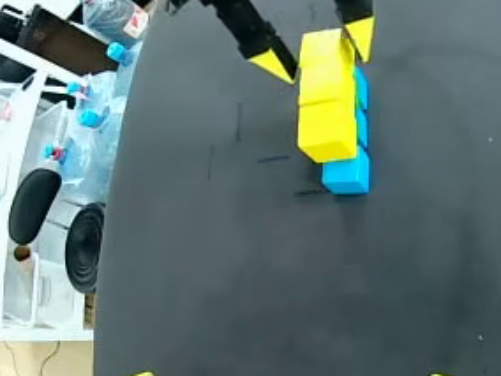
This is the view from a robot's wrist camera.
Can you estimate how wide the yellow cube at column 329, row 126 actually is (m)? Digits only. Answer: 0.036
